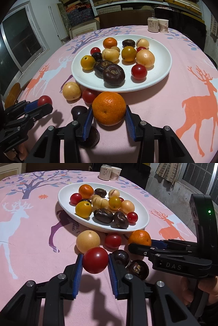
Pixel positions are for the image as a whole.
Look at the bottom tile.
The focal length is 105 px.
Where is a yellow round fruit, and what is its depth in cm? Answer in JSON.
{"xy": [88, 241], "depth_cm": 16.2}
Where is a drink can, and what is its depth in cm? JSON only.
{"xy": [105, 172], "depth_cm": 52.3}
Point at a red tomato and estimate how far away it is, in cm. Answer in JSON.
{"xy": [95, 260], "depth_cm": 10.5}
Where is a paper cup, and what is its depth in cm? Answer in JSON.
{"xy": [116, 173], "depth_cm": 55.3}
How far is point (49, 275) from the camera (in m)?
0.14
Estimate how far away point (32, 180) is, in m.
0.38
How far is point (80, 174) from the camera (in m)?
0.56
